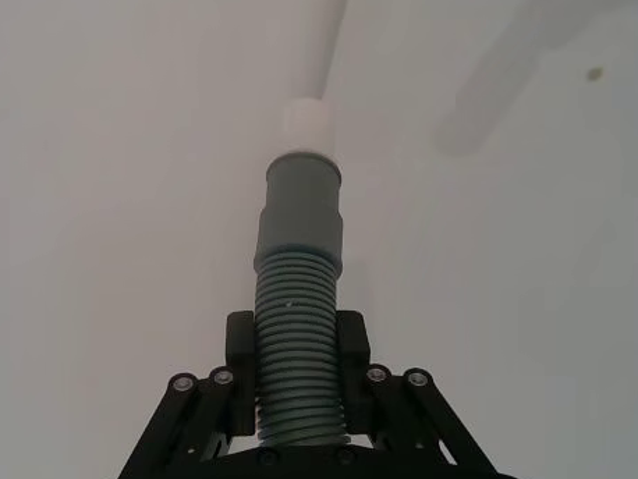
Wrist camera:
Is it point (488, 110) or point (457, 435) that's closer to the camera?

Point (457, 435).

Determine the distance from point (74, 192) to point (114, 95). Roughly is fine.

6 centimeters.

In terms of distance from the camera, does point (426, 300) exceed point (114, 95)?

No.

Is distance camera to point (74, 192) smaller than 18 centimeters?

No.

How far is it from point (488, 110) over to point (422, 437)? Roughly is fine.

18 centimeters.

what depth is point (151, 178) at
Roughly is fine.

30 centimeters.

